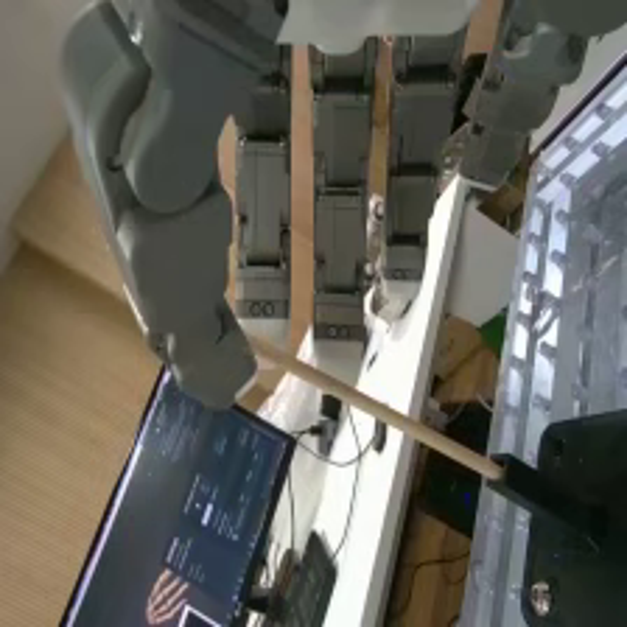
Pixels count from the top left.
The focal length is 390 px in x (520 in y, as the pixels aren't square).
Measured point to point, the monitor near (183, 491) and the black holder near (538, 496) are 30.9 inches apart.
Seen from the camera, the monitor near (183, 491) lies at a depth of 31.7 inches.
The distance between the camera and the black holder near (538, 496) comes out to 5.9 inches.
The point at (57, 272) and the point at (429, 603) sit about 103.2 inches from each other.
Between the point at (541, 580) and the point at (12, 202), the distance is 118.3 inches.
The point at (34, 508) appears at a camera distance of 88.1 inches.
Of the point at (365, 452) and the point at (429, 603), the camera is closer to the point at (365, 452).
